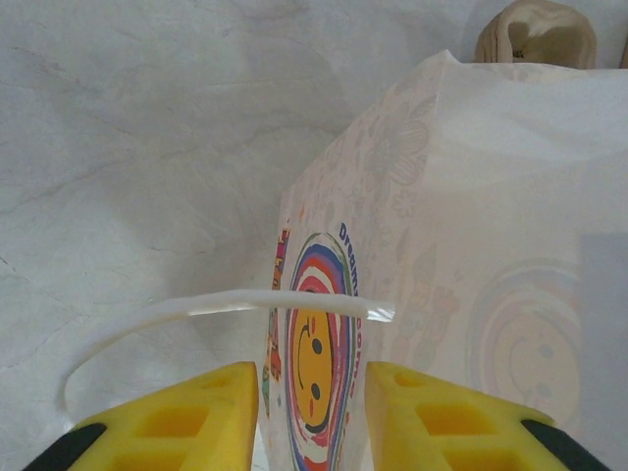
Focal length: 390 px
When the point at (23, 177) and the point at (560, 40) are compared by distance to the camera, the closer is the point at (23, 177).
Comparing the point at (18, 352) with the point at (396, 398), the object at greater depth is the point at (18, 352).
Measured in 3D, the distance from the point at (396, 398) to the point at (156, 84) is 34.7 centimeters.
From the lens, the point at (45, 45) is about 31.8 centimeters away.
